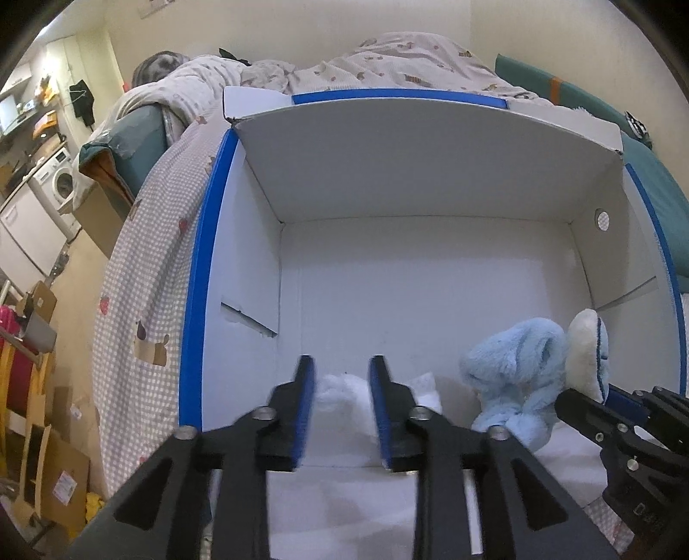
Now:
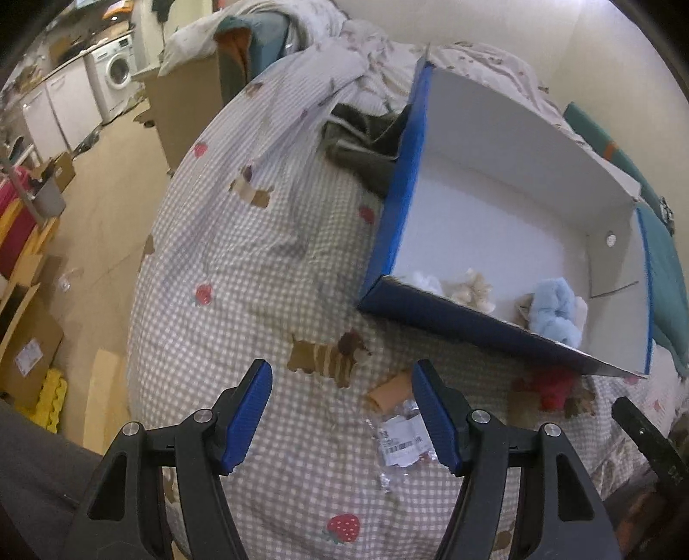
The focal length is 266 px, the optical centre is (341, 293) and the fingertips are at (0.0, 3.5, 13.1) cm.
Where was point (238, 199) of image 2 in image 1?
[140, 363]
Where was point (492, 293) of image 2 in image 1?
[433, 376]
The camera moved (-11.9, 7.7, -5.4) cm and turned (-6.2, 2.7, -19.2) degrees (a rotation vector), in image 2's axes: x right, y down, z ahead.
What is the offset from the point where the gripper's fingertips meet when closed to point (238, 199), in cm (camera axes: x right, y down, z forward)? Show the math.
Match in image 1: (140, 363)
Lens distortion: too large to triangulate
Depth by eye ≈ 26.6 cm
Right of the camera ≈ -11.5 cm
Down from the camera ≈ -10.4 cm
From the fingertips = (right, down, depth) - fingertips = (-11.5, -10.4, 26.6) - (0.0, 3.5, 13.1) = (-11.5, -13.9, 13.5) cm
Between the fingers? no
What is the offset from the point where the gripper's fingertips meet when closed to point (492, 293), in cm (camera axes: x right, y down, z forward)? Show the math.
Match in image 1: (433, 376)
Lens distortion: too large to triangulate
Depth by eye ≈ 24.9 cm
Right of the camera ≈ 16.0 cm
Down from the camera ≈ 0.0 cm
From the fingertips = (right, down, depth) - fingertips = (16.0, 0.0, 24.9) - (0.0, 3.5, 13.1) = (16.0, -3.5, 11.8) cm
Between the fingers? no
